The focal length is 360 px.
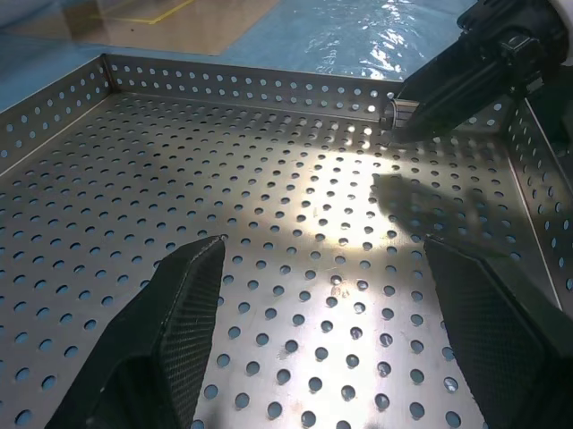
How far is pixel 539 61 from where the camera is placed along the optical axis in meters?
0.19

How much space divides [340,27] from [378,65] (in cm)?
15.7

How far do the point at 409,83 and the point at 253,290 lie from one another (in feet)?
0.61

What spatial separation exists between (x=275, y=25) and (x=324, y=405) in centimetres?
54.5

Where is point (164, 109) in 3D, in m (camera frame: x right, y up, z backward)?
(-0.122, 0.106, -0.351)

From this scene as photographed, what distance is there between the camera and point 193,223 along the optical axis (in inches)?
9.25

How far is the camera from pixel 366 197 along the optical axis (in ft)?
0.84

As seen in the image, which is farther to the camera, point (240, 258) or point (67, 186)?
point (67, 186)

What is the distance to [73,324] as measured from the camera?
183 mm

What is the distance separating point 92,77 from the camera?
0.35 m

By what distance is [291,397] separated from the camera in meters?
0.16

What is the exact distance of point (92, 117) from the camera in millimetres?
344

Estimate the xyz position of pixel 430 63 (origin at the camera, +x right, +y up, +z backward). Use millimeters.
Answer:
(100, 109, -249)

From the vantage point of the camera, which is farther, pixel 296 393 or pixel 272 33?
pixel 272 33

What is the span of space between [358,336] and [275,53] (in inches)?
15.55

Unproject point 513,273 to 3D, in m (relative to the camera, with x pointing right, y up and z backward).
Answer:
(0.047, -0.012, -0.073)

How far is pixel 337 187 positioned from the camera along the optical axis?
0.26 meters

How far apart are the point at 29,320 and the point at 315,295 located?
0.15 meters

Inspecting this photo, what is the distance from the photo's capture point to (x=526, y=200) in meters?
0.25

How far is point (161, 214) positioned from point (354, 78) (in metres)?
0.20

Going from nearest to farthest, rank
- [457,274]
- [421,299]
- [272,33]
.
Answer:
[457,274]
[421,299]
[272,33]

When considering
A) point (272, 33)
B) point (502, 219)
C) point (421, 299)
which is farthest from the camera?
point (272, 33)
